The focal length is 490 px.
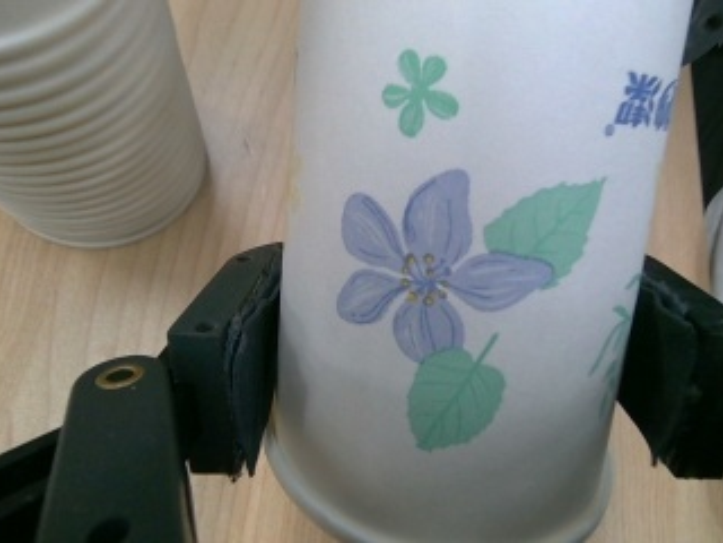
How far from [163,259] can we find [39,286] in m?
0.04

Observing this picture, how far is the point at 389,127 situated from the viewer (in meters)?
0.06

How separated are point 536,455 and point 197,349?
4.8 centimetres

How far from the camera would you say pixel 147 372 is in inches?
2.68

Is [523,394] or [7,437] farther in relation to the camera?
[7,437]

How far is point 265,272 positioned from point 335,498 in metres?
0.04

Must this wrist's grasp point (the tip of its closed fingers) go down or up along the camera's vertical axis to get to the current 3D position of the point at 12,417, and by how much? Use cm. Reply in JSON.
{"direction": "down", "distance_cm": 3.8}

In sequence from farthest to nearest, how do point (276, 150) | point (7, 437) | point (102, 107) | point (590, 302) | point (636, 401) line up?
point (276, 150) > point (7, 437) > point (102, 107) > point (636, 401) > point (590, 302)

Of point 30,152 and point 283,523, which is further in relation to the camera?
point 283,523

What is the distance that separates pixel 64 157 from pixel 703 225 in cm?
25.1

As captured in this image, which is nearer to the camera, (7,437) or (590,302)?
(590,302)

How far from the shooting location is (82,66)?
105 millimetres

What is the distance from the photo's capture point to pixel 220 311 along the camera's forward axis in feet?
0.24

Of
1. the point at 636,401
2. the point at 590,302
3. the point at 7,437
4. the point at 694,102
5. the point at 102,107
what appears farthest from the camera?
the point at 694,102

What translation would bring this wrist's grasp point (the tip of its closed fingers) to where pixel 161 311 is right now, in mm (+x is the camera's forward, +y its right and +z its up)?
(60, -84, -6)

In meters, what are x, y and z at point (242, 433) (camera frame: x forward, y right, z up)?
(0.077, -0.018, -0.025)

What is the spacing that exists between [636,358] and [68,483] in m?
0.08

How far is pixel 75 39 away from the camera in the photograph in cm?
10.0

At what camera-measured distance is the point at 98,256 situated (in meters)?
0.18

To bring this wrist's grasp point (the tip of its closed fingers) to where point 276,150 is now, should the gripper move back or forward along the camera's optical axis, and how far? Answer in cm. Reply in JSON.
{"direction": "forward", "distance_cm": 8.5}

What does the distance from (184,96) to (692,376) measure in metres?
0.15

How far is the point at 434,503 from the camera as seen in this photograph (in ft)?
0.22

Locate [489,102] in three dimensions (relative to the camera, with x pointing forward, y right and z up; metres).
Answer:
(0.051, 0.014, 0.018)

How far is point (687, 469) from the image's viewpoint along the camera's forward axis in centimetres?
7.2

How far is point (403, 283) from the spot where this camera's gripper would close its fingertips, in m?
0.06

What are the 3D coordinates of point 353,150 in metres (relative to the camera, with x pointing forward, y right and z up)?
(0.057, -0.001, 0.014)

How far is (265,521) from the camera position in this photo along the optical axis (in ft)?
0.52
